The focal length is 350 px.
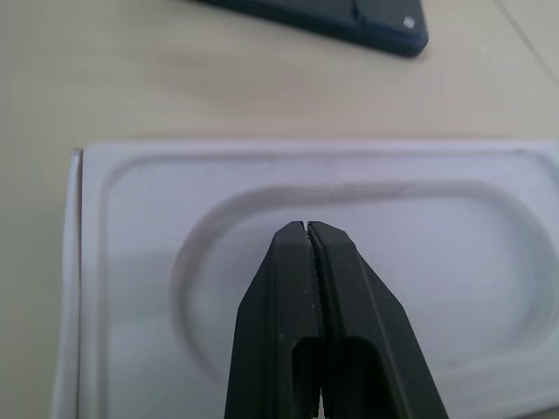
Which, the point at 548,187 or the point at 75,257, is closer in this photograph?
the point at 75,257

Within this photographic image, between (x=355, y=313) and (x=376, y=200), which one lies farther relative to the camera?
(x=376, y=200)

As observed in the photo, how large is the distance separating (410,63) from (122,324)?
0.187m

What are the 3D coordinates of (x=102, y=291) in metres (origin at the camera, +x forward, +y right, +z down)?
(0.083, -0.042, 0.020)

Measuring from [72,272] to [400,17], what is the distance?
0.195 m

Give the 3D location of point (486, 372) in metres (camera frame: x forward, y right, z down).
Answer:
(0.097, 0.060, 0.047)

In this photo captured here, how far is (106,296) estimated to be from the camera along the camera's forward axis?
0.272 feet

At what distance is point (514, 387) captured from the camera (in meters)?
0.096

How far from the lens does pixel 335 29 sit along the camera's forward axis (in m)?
0.174

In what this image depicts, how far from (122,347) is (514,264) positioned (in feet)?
0.438

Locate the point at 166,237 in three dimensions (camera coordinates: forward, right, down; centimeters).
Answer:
(9.3, -2.9, 0.8)

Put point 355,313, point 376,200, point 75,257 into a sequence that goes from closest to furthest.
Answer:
point 355,313 < point 75,257 < point 376,200

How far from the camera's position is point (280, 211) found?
109 millimetres

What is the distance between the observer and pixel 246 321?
63mm

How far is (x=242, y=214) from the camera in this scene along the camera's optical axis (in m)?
0.106

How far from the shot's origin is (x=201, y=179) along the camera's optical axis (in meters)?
0.103

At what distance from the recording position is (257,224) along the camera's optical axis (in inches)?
4.17

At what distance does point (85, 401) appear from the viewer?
72 mm

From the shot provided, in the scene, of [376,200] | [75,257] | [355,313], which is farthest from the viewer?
[376,200]

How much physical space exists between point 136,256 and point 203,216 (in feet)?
0.069

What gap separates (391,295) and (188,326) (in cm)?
5.1

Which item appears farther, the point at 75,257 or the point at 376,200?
the point at 376,200

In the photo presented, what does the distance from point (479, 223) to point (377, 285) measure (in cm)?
8.5
